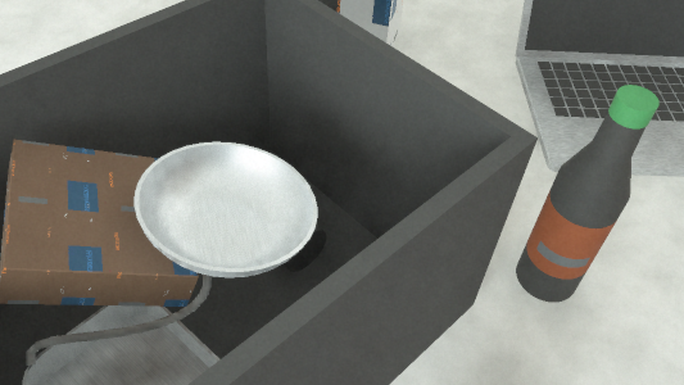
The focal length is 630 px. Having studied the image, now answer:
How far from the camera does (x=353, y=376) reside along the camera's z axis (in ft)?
1.488

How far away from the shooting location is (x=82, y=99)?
50.0 centimetres

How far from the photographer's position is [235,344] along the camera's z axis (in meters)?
0.559

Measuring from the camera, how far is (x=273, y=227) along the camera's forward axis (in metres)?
0.467

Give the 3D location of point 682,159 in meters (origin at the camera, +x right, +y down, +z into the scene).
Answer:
(0.399, -0.038, 0.736)

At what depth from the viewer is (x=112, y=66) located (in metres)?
0.501

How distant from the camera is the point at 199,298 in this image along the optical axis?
482 millimetres

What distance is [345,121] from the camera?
581 mm

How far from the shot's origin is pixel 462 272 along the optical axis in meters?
0.504

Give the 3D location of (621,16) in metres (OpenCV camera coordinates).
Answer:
(0.375, -0.236, 0.835)

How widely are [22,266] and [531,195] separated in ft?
1.707
